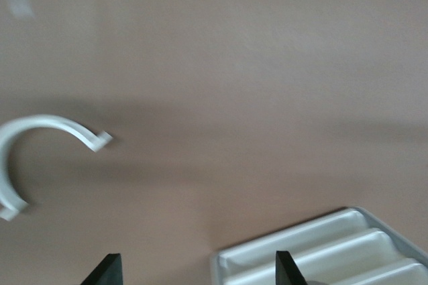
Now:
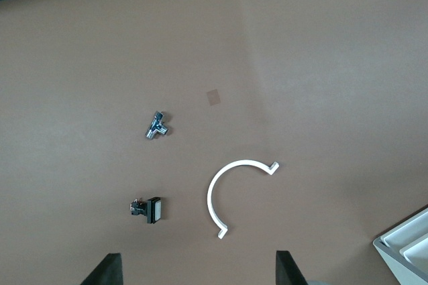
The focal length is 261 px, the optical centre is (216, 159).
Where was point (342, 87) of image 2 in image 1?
[227, 54]
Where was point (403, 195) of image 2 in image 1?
[262, 211]
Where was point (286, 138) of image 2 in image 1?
[132, 103]
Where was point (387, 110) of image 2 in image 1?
[275, 104]
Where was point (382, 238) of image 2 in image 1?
[222, 254]
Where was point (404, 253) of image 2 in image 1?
[228, 283]
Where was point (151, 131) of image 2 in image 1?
out of view
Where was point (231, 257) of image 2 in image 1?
[27, 242]
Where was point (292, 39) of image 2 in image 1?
out of view
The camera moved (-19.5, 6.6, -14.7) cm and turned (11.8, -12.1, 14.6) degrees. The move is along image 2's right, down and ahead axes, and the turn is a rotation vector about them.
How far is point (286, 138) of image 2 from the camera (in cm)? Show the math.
Match in image 1: (132, 103)
Lens distortion: small
Corrected for the turn = (132, 103) rotated by (-11.8, 12.1, -14.6) degrees = (186, 173)
Shift in x = 186 - 286 = -100 px
Pixels from centre = 186 - 216 = -30 px
Depth = (focal length * move right - pixels from centre * move ahead) / shift = (261 * (-19.5) - (-30) * (-14.7)) / (-100) = (-5089.5 - 441) / (-100) = -5530.5 / (-100) = 55.3 cm
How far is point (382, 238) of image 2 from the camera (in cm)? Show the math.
Match in image 1: (222, 254)
Lens distortion: small
Corrected for the turn = (222, 254) rotated by (-11.8, 12.1, -14.6) degrees = (317, 313)
Shift in y = 313 - 238 = 75 px
Pixels from centre = 313 - 159 = 154 px
Depth = (focal length * move down - pixels from centre * move ahead) / shift = (261 * 6.6 - 154 * (-14.7)) / 75 = (1722.6 - (-2263.8)) / 75 = 3986.4 / 75 = 53.2 cm
